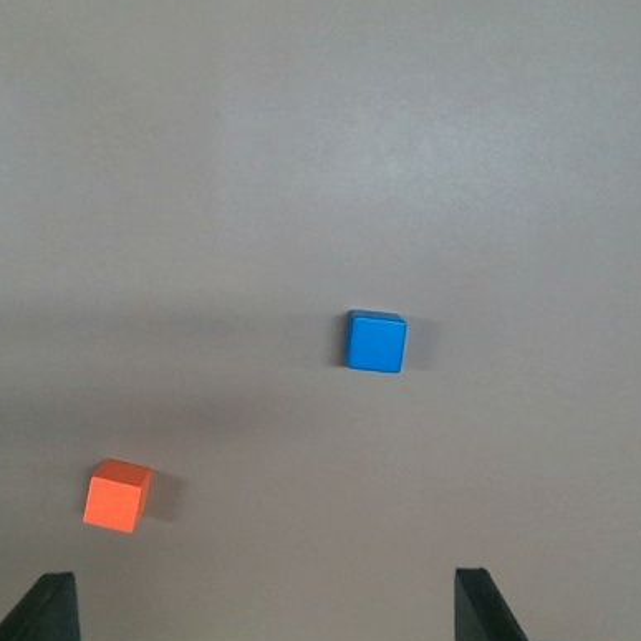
Query: How far ahead, along the approach direction, is the blue block from the gripper fingers? Answer in centimetres. No need to be exact. Don't use digits.
Result: forty-three centimetres
Query: Quick one: is the blue block leftward of the tool tip? True or false?
Result: false
